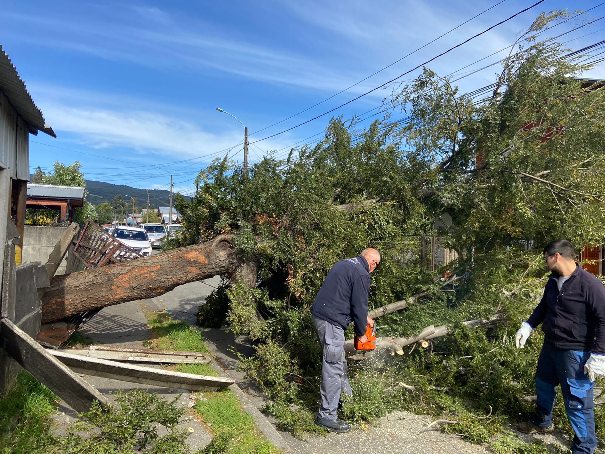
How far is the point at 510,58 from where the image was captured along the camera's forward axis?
6.06 m

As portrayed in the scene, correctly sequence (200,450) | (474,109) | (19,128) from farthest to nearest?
(474,109) > (19,128) > (200,450)

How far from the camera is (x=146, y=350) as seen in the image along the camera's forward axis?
229 inches

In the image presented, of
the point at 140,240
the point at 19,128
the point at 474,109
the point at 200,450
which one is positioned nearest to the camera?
the point at 200,450

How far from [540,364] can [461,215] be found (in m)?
2.65

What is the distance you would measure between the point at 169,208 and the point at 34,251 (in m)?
59.3

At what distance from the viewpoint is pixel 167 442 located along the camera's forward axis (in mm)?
3166

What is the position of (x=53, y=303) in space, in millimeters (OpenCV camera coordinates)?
(-3226, 997, 5656)

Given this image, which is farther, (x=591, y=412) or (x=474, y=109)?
(x=474, y=109)

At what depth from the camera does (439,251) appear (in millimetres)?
6160

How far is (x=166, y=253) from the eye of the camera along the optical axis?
6082 millimetres

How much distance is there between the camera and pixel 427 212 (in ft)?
21.0

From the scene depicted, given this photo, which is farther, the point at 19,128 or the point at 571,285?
the point at 19,128

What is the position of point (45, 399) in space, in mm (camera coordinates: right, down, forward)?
(-2360, 1588, 4016)

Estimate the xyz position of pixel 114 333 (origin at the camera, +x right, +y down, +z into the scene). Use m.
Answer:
(-3.29, 1.86, 7.65)

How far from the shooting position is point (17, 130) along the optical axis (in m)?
4.77

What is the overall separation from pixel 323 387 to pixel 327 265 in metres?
1.57

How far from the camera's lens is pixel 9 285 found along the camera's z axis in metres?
4.02

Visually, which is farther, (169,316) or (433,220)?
(169,316)

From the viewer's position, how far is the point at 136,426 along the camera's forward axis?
10.1ft

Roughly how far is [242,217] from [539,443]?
433 centimetres

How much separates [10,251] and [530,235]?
597cm

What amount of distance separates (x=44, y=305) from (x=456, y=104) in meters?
6.21
